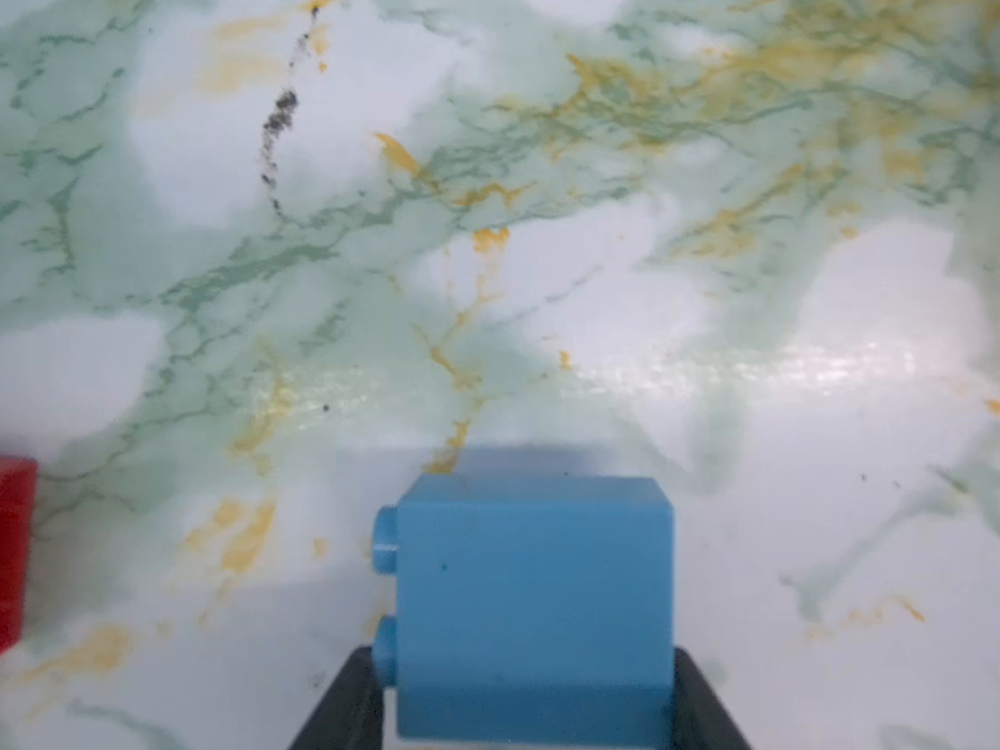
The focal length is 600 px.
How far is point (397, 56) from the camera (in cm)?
10.9
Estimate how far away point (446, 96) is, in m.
0.109
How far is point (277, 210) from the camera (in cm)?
10.9
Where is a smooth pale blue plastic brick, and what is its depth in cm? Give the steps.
Position in the image: (523, 643)
Edge pixels: (397, 611), (672, 614)
Span in the image = √((672 - 397)² + (614 - 611)²) = 275 px
True span ≈ 3.8 cm
Distance from the camera = focal length · true span / span in the image = 600 · 3.8 / 275 = 8.3 cm
